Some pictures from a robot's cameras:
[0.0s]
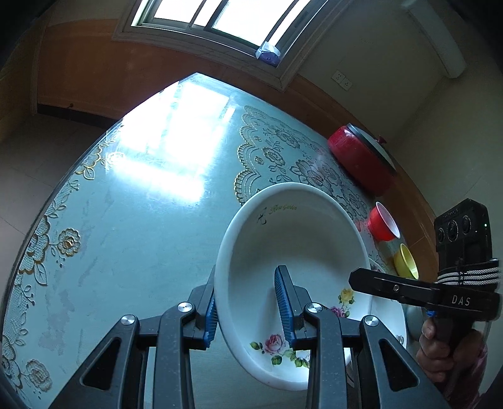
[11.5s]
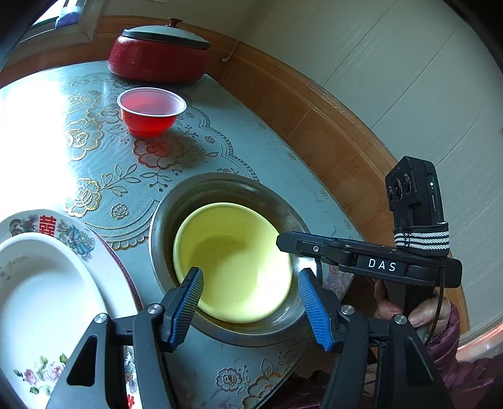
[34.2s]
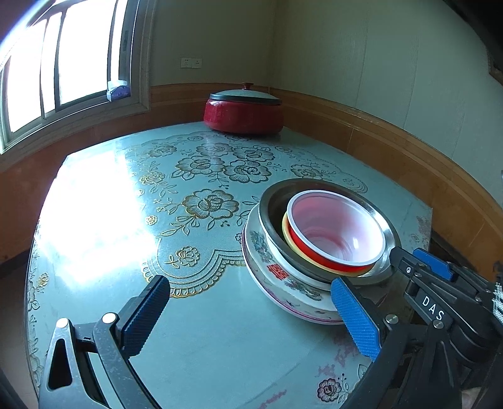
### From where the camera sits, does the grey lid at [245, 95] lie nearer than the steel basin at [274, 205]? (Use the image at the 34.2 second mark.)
no

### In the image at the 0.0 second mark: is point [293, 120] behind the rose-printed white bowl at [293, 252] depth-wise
yes

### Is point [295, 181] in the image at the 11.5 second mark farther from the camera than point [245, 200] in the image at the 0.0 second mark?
yes

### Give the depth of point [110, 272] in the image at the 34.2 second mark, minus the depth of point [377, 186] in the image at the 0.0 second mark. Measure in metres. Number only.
-0.413

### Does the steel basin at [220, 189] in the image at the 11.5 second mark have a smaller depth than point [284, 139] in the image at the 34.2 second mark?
yes

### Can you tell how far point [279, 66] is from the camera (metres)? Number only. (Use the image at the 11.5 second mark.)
1.013

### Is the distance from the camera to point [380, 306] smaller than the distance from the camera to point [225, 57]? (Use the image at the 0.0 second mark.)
yes

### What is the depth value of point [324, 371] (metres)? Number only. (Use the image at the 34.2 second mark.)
0.133

